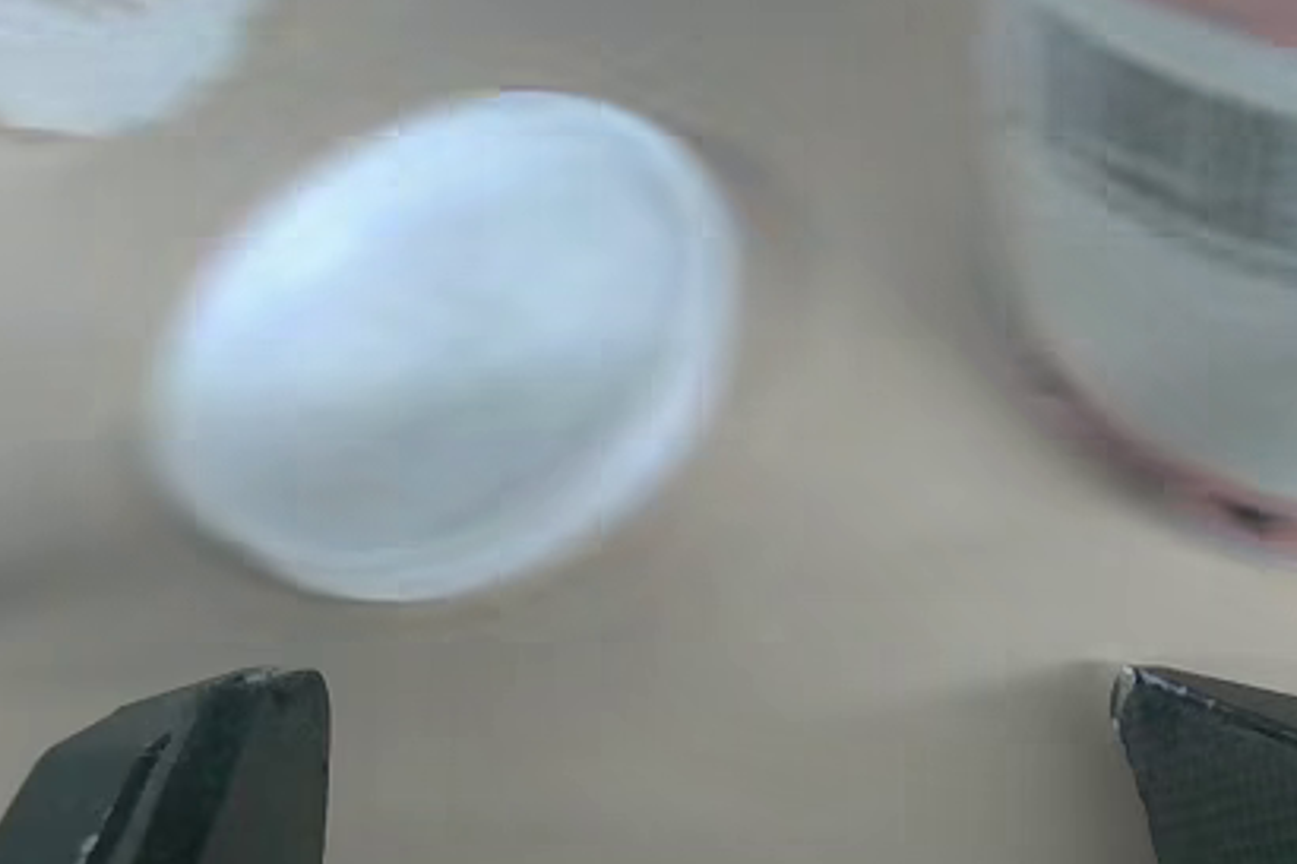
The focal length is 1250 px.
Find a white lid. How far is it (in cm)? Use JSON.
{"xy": [450, 356], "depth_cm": 12.7}
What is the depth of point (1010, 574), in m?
0.109
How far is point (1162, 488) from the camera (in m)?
0.108
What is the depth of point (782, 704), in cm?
10.9
